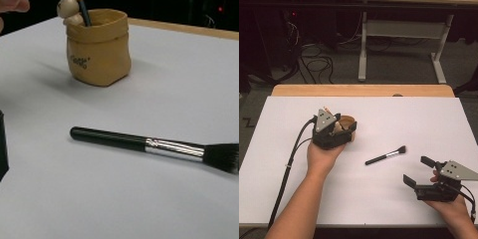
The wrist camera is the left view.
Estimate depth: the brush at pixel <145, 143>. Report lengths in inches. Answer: approximately 8.9 in
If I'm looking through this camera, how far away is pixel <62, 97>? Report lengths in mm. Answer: approximately 322 mm
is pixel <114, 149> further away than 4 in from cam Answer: yes
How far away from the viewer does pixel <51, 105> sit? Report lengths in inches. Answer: approximately 12.1 in
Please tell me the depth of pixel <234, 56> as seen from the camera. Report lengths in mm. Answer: approximately 377 mm
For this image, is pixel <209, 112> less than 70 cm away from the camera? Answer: yes
